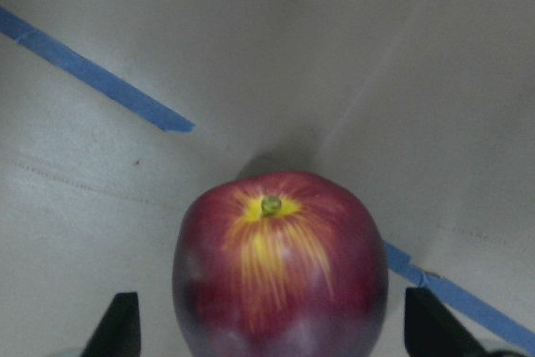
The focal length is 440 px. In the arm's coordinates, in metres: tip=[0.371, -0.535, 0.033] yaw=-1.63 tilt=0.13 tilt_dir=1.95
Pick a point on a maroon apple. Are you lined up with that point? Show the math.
Maroon apple: at (279, 268)
Where the gripper would land: (269, 299)
Error right in the picture ~ 0.004 m
Error up in the picture ~ 0.028 m
Picture right, in the arm's axes = (cos(yaw), sin(yaw)) = (cos(-1.63), sin(-1.63)) = (-0.059, -0.998)
Picture up, in the arm's axes = (-sin(yaw), cos(yaw)) = (0.998, -0.059)
Move = error right * picture right + error up * picture up = 0.004 * (-0.059, -0.998) + 0.028 * (0.998, -0.059) = (0.028, -0.006) m
Goal = tip + move = (0.371, -0.535) + (0.028, -0.006) = (0.399, -0.541) m
Length of the move = sqrt(0.028**2 + (-0.006)**2) = 0.029 m
Lined up (within 0.02 m)? 0.029 >= 0.02, so no
